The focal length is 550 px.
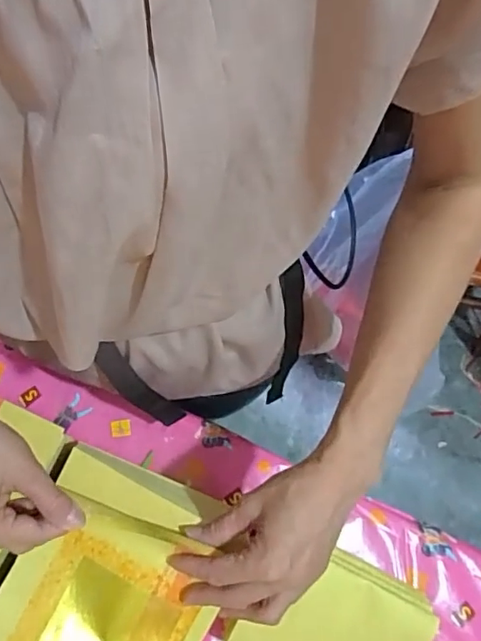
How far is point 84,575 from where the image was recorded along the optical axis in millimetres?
412

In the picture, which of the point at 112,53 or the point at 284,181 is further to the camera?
the point at 284,181

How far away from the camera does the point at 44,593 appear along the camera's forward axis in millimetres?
409

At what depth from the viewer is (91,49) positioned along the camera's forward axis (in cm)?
19.2

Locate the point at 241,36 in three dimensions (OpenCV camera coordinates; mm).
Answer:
(-1, -101, 206)

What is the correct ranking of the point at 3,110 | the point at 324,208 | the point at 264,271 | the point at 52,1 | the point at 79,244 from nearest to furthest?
the point at 52,1 → the point at 3,110 → the point at 79,244 → the point at 324,208 → the point at 264,271

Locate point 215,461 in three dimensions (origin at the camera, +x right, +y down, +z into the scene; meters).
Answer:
(-0.029, 0.153, 0.578)

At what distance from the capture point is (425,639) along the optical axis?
483 millimetres

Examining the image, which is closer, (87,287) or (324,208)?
(87,287)

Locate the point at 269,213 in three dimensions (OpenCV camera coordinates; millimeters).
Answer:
(15, -60, 322)

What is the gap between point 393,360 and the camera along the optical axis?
1.249 feet

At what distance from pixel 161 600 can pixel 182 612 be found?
0.060ft

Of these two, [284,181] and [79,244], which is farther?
[284,181]

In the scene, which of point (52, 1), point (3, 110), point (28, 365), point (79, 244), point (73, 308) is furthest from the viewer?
point (28, 365)

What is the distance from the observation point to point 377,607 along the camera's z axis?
48.9 centimetres

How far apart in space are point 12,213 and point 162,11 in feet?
0.45

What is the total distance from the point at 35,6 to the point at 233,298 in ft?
0.73

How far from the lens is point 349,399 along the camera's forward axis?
0.39 m

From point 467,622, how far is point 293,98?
0.53 metres

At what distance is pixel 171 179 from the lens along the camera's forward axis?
229mm

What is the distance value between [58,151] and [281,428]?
1.17 meters

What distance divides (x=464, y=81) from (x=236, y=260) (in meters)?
0.15

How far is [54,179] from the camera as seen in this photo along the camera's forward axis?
0.23 metres
